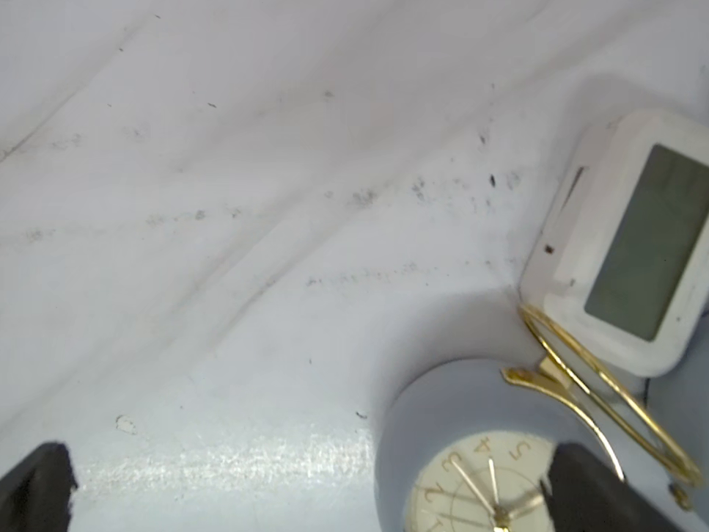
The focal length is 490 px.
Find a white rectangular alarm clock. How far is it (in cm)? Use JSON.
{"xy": [658, 185], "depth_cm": 18.4}
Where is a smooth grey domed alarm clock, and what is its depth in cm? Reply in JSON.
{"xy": [472, 432], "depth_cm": 16.9}
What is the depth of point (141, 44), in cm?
23.6
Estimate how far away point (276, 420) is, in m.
0.228
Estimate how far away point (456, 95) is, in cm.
22.2
